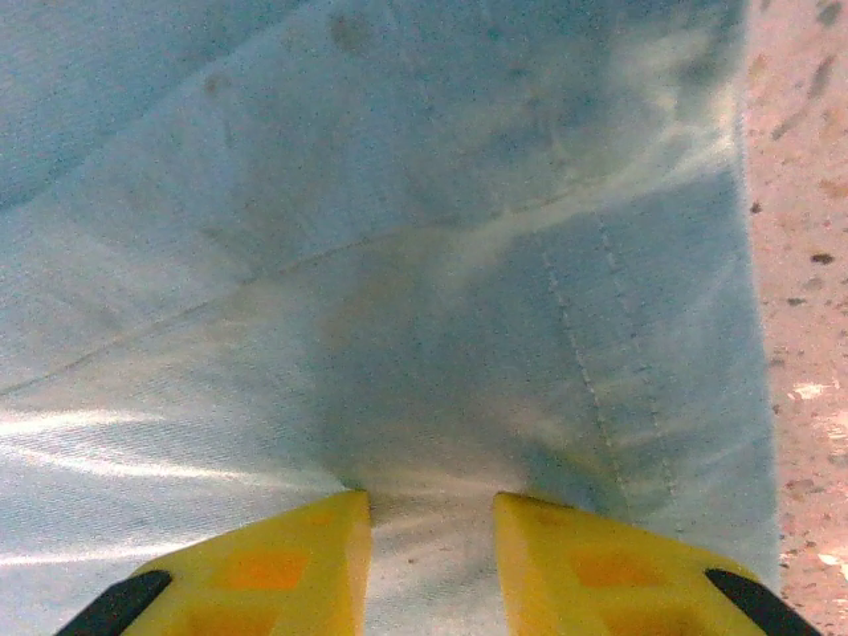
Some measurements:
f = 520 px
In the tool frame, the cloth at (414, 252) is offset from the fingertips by 0.003 m to the left, 0.051 m up and 0.006 m back.
